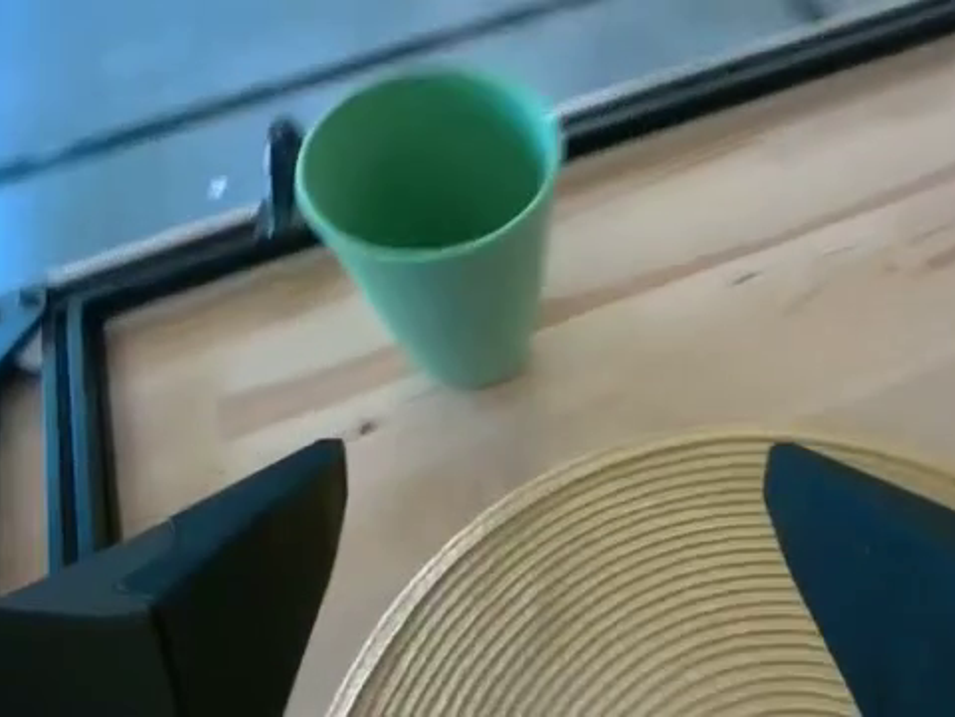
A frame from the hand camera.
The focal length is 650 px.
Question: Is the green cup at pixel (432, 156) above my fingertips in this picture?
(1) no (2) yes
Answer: (2)

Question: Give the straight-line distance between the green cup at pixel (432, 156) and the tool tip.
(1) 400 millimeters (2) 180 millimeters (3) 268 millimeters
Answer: (2)

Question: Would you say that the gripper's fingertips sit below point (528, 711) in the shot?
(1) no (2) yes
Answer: (1)

